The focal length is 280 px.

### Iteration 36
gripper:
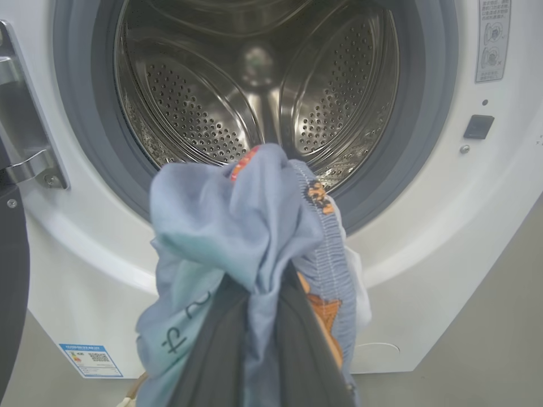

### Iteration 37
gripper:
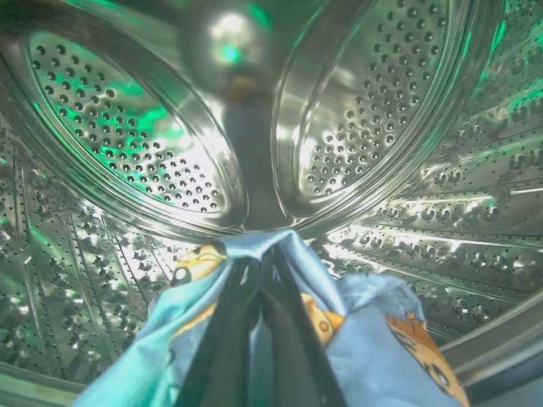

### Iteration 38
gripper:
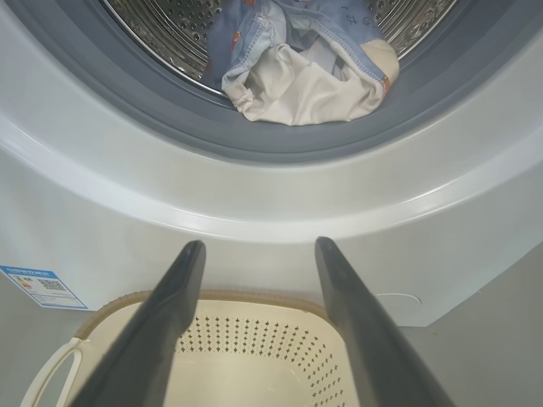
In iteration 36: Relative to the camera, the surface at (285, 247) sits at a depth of nine centimetres.
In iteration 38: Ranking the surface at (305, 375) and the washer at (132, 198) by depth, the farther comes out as the surface at (305, 375).
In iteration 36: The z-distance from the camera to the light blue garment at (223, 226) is eight centimetres.
